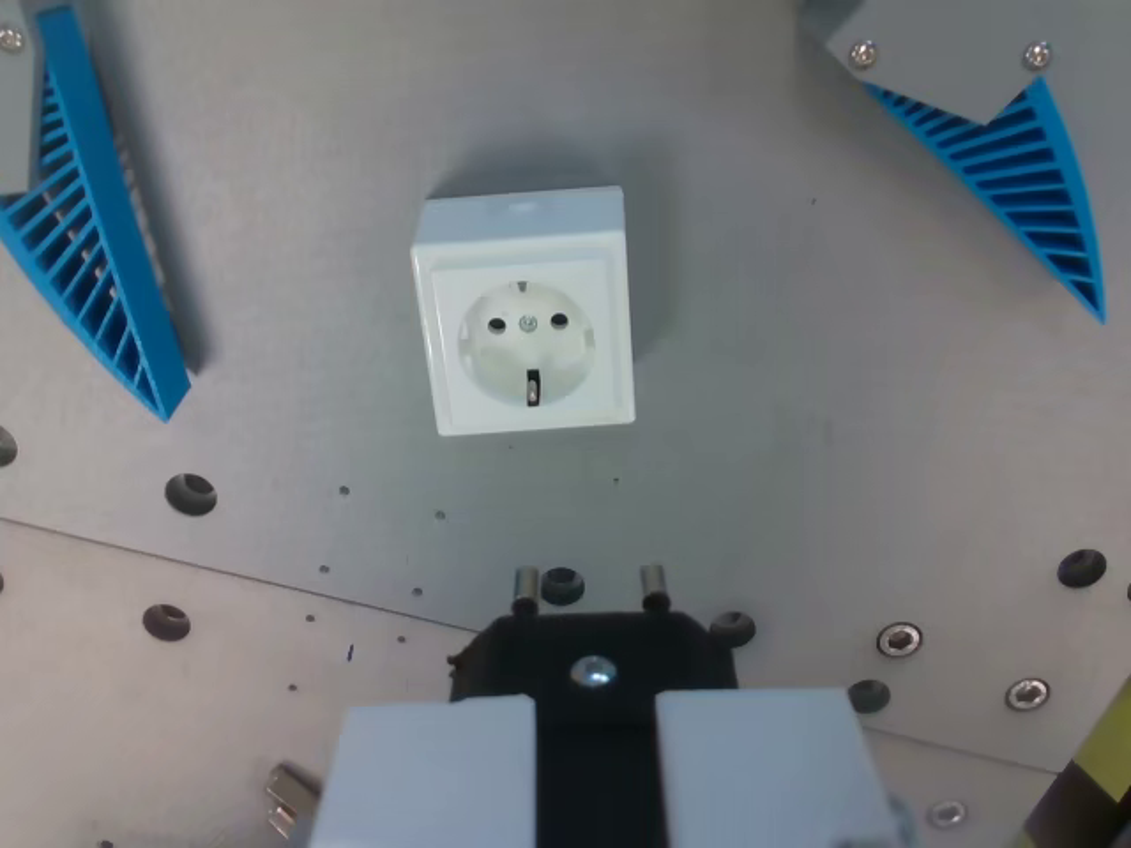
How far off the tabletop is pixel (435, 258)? 1.9 inches
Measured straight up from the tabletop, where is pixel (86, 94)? 0.6 inches
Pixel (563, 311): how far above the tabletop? 1.3 inches
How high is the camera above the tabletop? 13.1 inches
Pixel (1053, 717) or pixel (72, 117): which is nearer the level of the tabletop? pixel (1053, 717)
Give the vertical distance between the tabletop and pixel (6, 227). 1.3 inches
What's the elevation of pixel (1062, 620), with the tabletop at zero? 0.0 inches
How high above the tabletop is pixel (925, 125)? 1.1 inches
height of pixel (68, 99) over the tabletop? 1.0 inches
